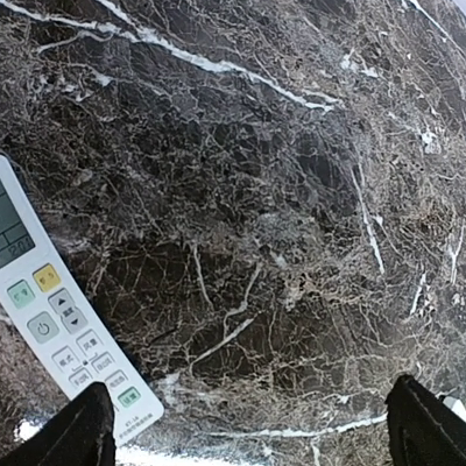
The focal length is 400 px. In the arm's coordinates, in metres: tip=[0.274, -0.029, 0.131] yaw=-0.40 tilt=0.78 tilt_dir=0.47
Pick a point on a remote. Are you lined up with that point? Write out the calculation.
Remote: pixel (8, 241)
Where the gripper would land if lowered vertically: (126, 327)
Error right in the picture ≈ -0.060 m
Error up in the picture ≈ 0.043 m
Picture right, in the arm's axes = (cos(yaw), sin(yaw)) = (cos(-0.40), sin(-0.40)) = (0.921, -0.389)
Picture up, in the arm's axes = (-sin(yaw), cos(yaw)) = (0.389, 0.921)
Move = error right * picture right + error up * picture up = -0.060 * (0.921, -0.389) + 0.043 * (0.389, 0.921) = (-0.039, 0.063) m
New position = tip + move = (0.274, -0.029) + (-0.039, 0.063) = (0.235, 0.034) m
Length of the move = sqrt((-0.039)^2 + 0.063^2) = 0.074 m
Lined up (within 0.02 m)? 0.074 >= 0.02, so no
